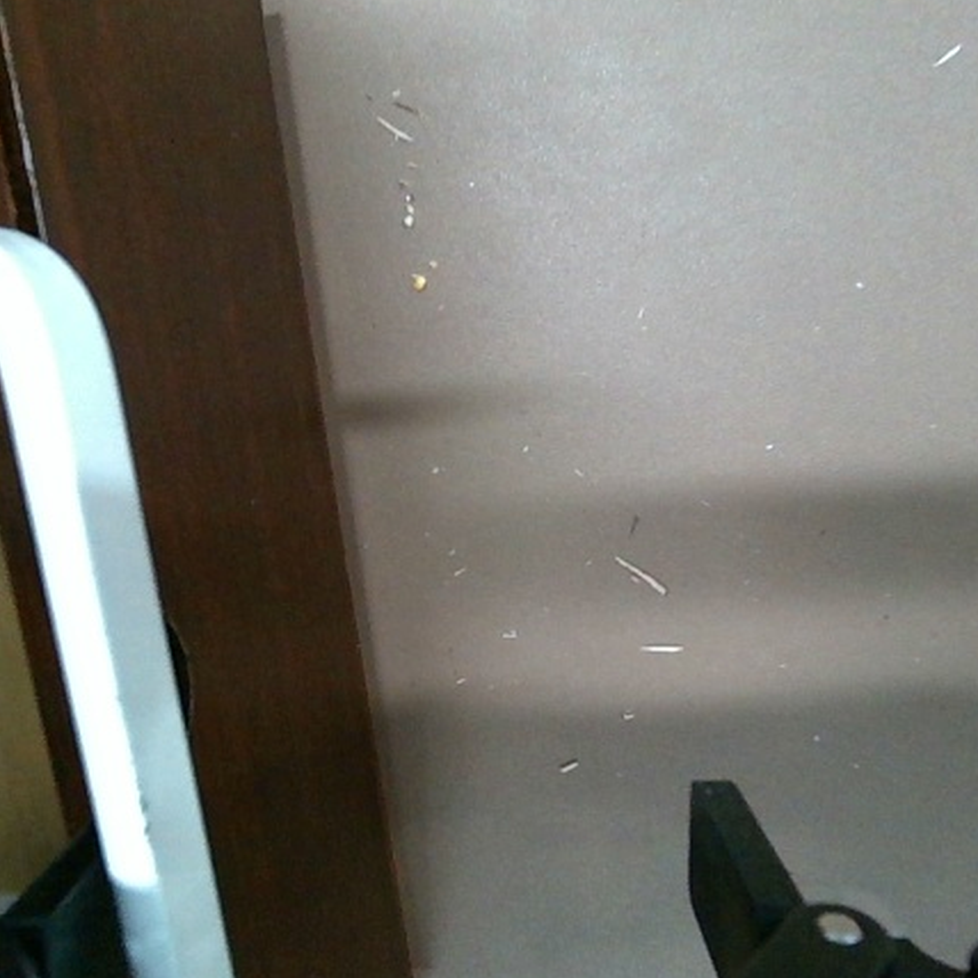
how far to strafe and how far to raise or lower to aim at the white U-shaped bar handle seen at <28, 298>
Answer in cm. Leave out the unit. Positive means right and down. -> -4.3, -8.9
